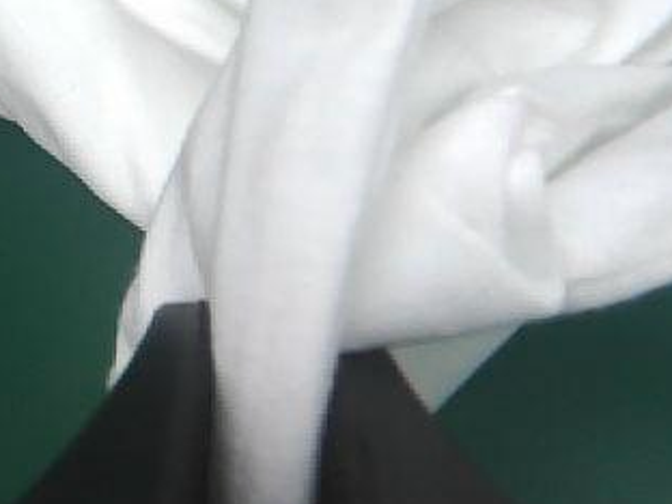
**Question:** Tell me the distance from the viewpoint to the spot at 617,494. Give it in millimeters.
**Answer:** 314 millimeters.

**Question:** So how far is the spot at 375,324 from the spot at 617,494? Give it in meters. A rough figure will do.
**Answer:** 0.22 meters.

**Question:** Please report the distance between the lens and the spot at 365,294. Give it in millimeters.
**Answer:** 113 millimeters.

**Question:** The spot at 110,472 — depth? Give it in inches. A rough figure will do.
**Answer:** 3 inches.

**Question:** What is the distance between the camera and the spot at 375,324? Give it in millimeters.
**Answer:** 114 millimeters.

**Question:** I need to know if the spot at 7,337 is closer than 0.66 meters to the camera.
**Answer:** Yep.

